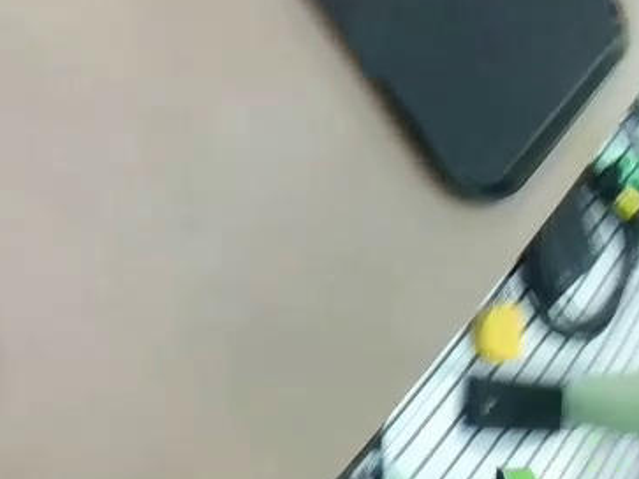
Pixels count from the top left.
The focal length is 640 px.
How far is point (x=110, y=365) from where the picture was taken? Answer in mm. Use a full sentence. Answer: Along the camera's viewing axis, point (x=110, y=365) is 327 mm out.
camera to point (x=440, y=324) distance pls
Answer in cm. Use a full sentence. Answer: From where the picture was taken, point (x=440, y=324) is about 45.1 cm away.
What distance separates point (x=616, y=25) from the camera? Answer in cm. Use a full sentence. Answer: The distance between the lens and point (x=616, y=25) is 63.6 cm.
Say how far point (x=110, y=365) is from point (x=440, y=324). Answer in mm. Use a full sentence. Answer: Between point (x=110, y=365) and point (x=440, y=324), the distance is 236 mm.
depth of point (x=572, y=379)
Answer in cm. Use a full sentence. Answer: Seen from the camera, point (x=572, y=379) lies at a depth of 71.5 cm.
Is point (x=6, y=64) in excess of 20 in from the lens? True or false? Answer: False.
